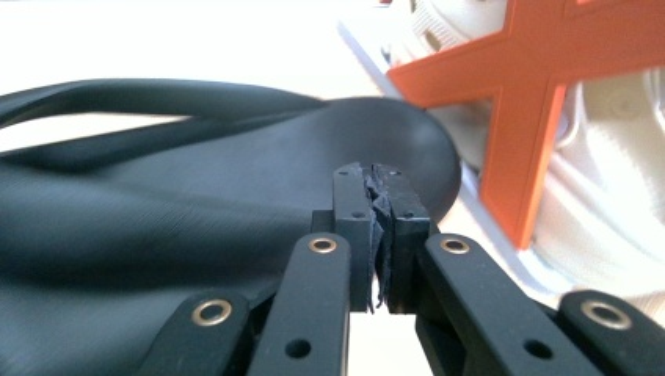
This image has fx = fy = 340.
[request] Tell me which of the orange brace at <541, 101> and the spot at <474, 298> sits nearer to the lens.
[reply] the spot at <474, 298>
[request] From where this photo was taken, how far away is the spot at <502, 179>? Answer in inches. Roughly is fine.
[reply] 7 in
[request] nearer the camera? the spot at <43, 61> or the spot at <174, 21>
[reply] the spot at <43, 61>
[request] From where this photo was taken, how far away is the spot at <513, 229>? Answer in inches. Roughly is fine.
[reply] 7 in
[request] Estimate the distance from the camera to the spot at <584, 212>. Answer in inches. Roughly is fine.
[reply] 6 in
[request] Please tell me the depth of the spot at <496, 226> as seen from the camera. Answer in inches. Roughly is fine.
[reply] 8 in
